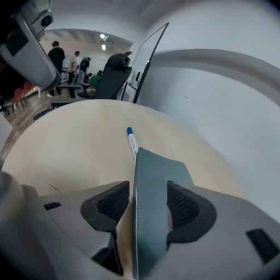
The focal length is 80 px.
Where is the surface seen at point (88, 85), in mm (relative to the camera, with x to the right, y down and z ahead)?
(-822, -867, 1066)

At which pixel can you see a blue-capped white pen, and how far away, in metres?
(132, 143), 0.216 metres

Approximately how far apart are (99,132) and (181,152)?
0.914 feet

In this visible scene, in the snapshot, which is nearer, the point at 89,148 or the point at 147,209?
the point at 147,209

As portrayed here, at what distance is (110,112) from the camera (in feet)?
1.160

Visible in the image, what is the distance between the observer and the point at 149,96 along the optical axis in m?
1.453

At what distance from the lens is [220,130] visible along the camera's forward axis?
0.485 metres

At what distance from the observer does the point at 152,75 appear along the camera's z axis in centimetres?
136.2

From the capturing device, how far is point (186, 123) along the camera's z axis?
0.782 meters

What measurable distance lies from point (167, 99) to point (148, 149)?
1.060 m

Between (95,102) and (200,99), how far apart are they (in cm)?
87.2

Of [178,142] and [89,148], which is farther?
[178,142]

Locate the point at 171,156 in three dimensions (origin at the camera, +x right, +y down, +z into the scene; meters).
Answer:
(0.096, 0.050, 0.240)

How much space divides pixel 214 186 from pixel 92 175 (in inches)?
13.10

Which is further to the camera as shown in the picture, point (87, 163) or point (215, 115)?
point (215, 115)

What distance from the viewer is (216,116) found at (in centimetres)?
51.2

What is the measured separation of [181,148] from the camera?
0.296 metres

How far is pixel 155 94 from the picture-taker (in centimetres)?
129.0
